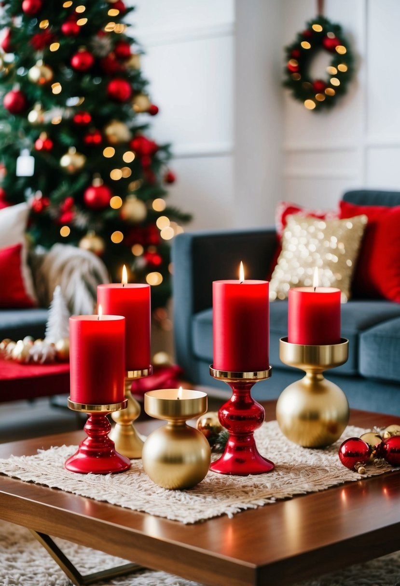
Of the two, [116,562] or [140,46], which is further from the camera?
[140,46]

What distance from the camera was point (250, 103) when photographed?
4.12 metres

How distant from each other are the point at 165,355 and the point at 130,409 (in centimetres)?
180

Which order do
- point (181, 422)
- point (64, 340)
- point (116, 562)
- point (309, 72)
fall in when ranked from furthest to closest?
point (309, 72) → point (64, 340) → point (116, 562) → point (181, 422)

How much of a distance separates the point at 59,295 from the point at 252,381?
5.18 ft

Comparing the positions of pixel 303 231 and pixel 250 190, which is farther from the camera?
pixel 250 190

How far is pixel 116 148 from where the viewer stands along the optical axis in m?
3.88

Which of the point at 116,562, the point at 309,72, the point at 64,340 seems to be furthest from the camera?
the point at 309,72

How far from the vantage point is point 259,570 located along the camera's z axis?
38.7 inches

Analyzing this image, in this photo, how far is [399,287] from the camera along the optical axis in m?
3.07

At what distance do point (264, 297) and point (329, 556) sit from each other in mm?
452

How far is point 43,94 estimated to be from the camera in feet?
12.3

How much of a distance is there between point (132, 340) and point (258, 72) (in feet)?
9.65

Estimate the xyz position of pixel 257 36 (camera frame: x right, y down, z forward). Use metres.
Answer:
(0.28, -1.25, 4.11)

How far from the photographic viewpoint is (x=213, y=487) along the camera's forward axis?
131 centimetres

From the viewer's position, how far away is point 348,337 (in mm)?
2705

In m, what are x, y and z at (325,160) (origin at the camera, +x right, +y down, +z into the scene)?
(0.61, -0.64, 4.11)

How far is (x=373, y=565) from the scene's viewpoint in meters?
1.79

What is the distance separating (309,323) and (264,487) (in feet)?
1.04

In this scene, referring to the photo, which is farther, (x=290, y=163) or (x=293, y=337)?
(x=290, y=163)

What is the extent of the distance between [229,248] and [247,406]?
76.3 inches

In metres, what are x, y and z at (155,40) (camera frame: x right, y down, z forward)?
(-0.23, -1.30, 4.34)

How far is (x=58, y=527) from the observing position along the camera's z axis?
1240 mm
